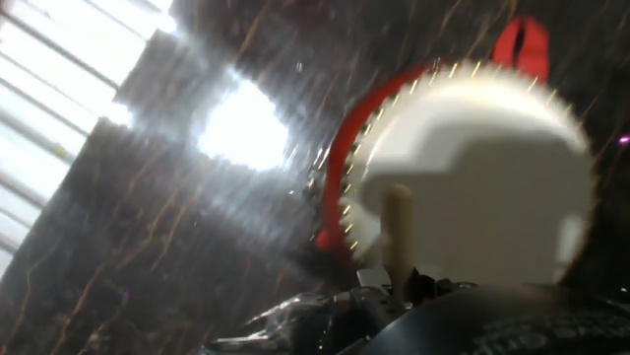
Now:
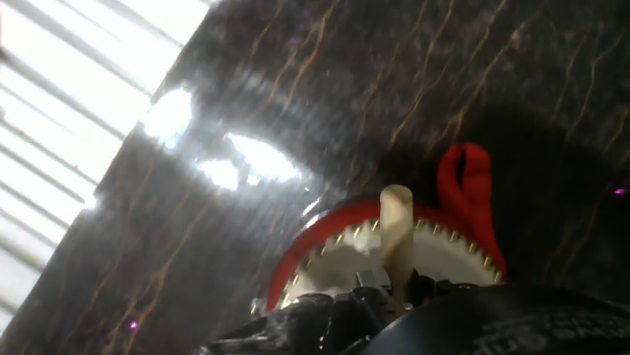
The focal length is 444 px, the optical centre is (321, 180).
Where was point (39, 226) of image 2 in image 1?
[70, 114]
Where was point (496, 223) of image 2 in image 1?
hidden
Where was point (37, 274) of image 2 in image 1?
[67, 166]
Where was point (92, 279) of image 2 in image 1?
[127, 171]
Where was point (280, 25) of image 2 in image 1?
out of view
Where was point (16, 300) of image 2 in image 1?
[43, 194]
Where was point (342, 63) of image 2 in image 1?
out of view
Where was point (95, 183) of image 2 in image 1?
[130, 69]
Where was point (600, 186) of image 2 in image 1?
out of view
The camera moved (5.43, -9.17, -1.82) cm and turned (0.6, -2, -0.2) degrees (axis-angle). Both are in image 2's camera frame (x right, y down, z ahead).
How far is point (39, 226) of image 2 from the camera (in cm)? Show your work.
Match in image 1: (70, 114)
Lens distortion: small
Corrected for the turn = (70, 114) rotated by (-0.6, 2, 0.2) degrees = (91, 119)
Parallax in y = 119 - 226 = -107 px
Pixels from centre = 119 - 180 = -61 px
Depth = (focal length * move down - pixels from centre * move ahead) / parallax = (444 * (-9.17) - (-61) * (-1.82)) / (-107) = (-4071.48 - 111.02) / (-107) = -4182.5 / (-107) = 39.1 cm
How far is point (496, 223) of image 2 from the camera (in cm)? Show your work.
Match in image 1: hidden, so can't triangulate
Estimated depth ~ 40.3 cm
